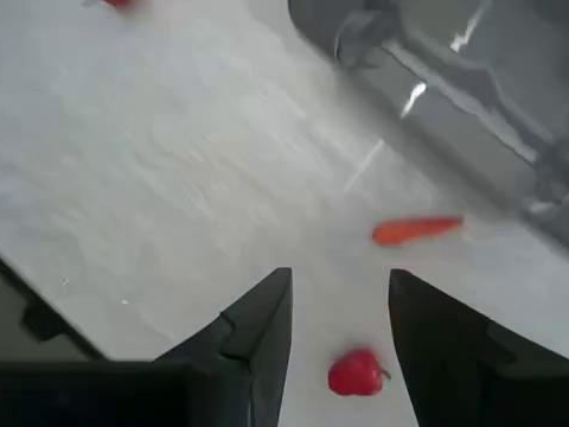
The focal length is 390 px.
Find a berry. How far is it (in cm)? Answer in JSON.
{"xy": [356, 373], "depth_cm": 25.0}
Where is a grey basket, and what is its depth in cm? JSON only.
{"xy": [519, 96], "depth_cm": 23.5}
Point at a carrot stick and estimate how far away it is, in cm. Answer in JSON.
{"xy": [417, 229], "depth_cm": 24.8}
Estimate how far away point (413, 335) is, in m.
0.088
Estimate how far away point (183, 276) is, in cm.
29.3
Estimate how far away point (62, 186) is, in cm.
30.8
